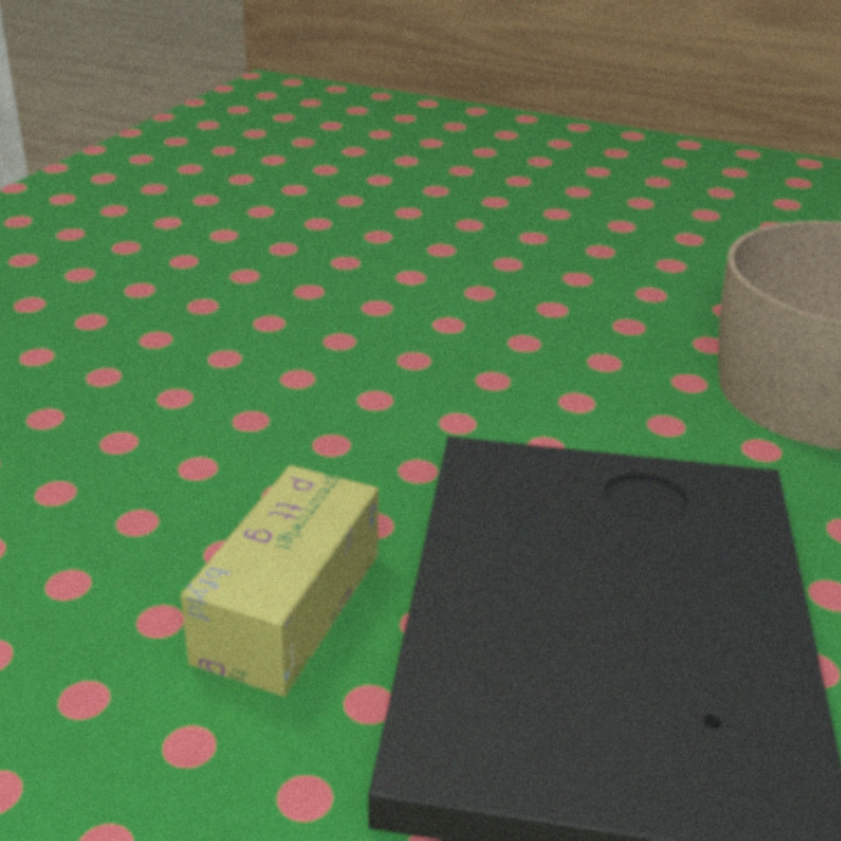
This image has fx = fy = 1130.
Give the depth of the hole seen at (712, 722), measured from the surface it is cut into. 0.2 inches
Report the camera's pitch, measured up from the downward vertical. 57°
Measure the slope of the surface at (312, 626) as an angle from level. 90°
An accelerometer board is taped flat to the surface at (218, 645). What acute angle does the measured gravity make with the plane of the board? 0°
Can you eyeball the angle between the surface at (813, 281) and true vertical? 6°
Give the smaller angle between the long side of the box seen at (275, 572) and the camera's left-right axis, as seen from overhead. 69°
